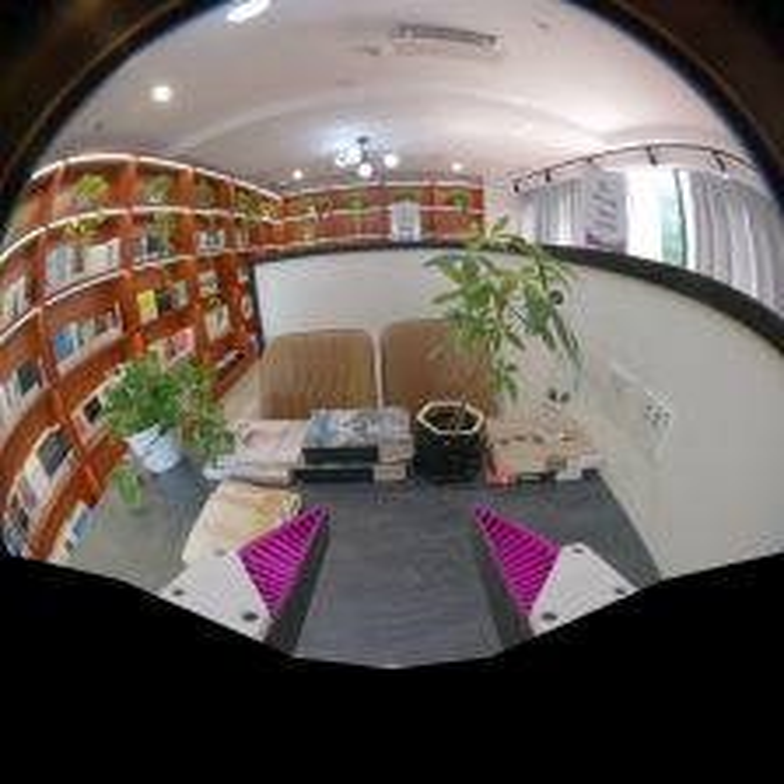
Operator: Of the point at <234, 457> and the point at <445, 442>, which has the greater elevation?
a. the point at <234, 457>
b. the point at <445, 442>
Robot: b.
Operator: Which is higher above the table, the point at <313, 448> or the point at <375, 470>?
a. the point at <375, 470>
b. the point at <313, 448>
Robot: b.
